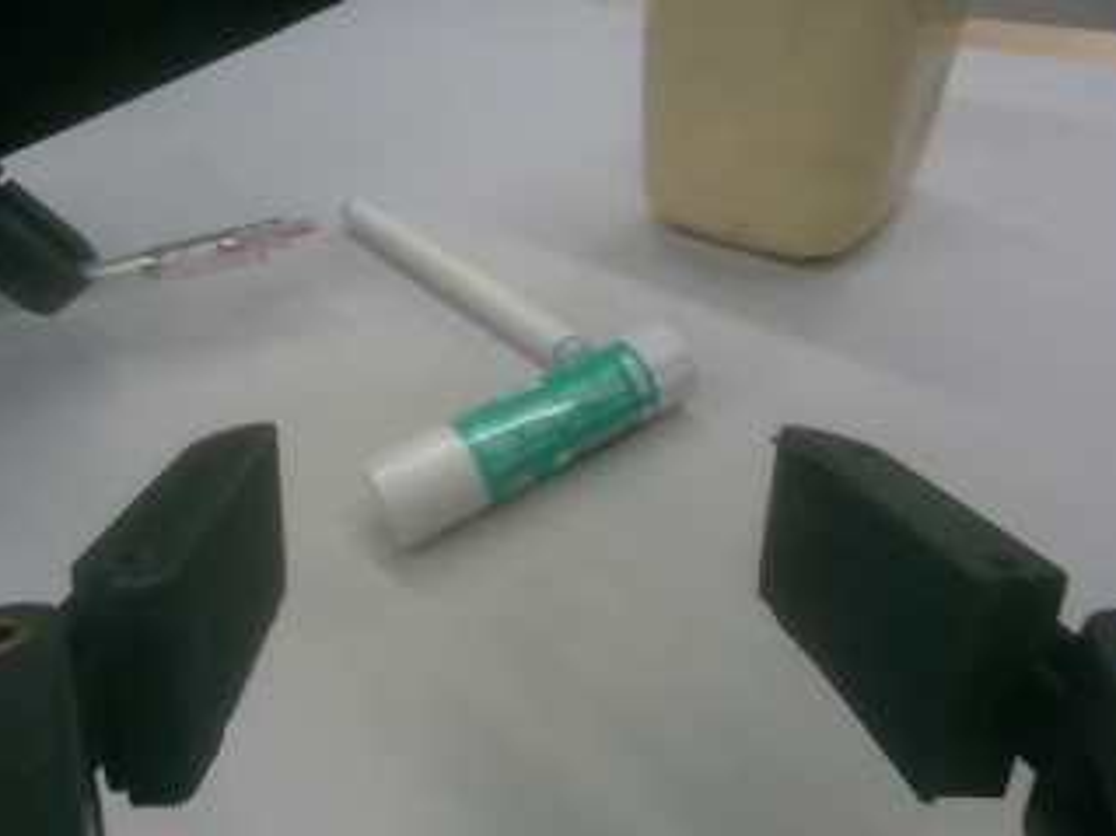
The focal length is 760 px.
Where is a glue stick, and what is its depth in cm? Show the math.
Pixel: (484, 456)
Edge pixels: (383, 505), (687, 354)
Size in pixels = √((687 − 383)² + (505 − 354)²) = 339 px
True size ≈ 9.5 cm
Distance from the camera = focal length × true size / size in pixels = 760 × 9.5 / 339 = 21.3 cm
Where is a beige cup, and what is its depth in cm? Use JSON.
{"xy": [792, 82], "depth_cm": 22.2}
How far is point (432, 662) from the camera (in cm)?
18.4
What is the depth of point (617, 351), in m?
0.214
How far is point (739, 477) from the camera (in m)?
0.209
